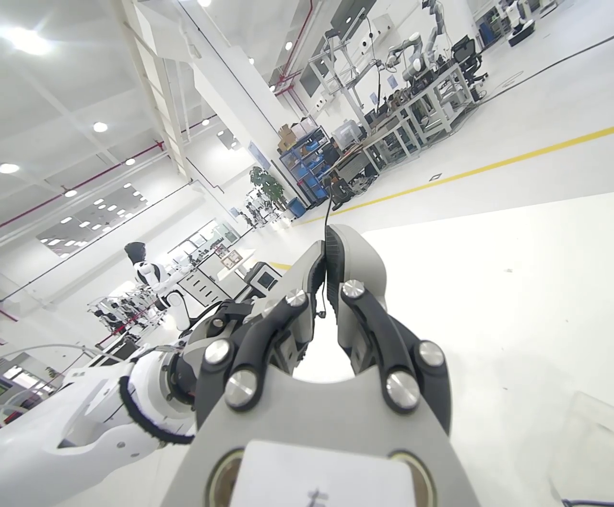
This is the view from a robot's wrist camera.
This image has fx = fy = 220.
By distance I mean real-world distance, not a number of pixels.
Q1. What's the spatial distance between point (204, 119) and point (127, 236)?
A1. Approximately 3.92 meters.

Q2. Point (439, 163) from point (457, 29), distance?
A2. Approximately 4.03 meters.

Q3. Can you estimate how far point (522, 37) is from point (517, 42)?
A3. Approximately 0.10 meters.

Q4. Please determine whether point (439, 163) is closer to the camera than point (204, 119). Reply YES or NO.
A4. YES.

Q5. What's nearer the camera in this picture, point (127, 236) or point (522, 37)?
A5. Point (522, 37).

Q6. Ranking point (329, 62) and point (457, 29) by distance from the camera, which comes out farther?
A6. Point (457, 29).

